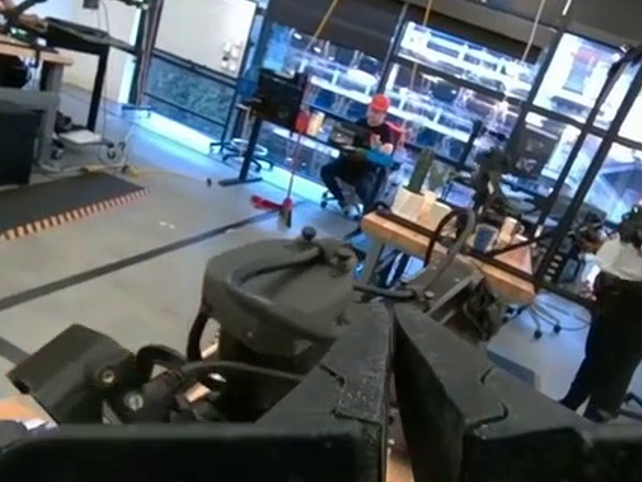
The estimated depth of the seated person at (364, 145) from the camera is 4466 mm.
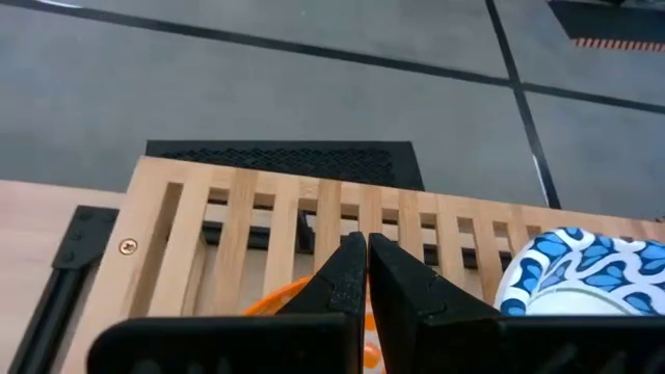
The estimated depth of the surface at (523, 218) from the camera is 242 mm.
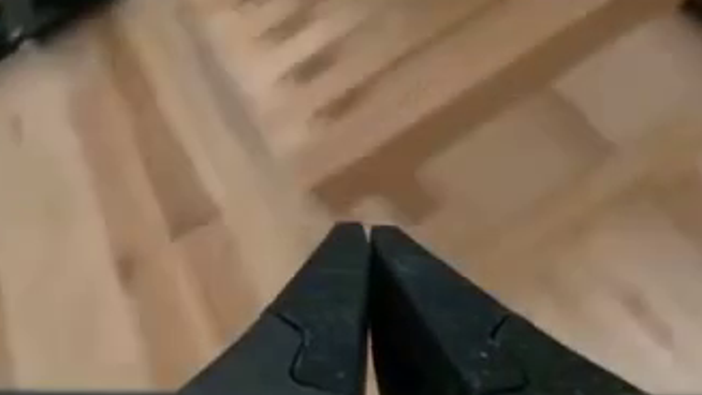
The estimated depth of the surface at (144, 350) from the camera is 444 mm.
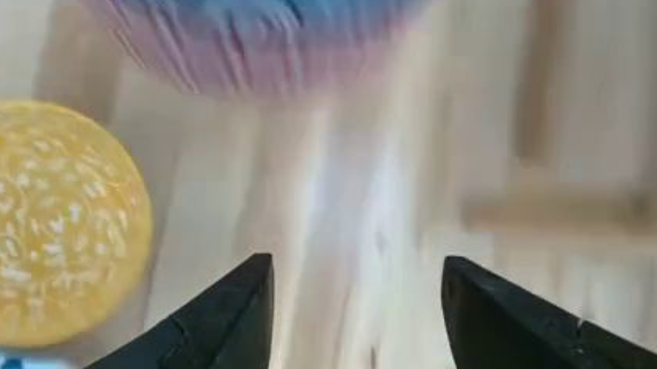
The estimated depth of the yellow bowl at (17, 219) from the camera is 266 mm.
